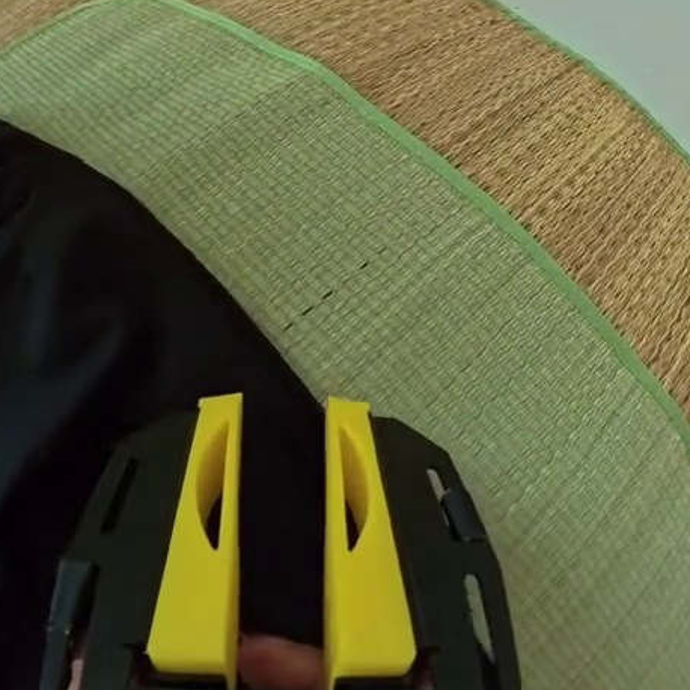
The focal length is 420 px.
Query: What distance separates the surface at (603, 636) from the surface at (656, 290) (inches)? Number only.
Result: 10.6
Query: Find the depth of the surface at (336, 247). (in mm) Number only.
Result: 279
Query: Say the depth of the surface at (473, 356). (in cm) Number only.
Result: 26.6
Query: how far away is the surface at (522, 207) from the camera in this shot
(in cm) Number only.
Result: 30.9
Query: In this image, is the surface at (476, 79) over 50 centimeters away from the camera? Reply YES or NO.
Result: NO
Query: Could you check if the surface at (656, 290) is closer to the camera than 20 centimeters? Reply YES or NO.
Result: NO
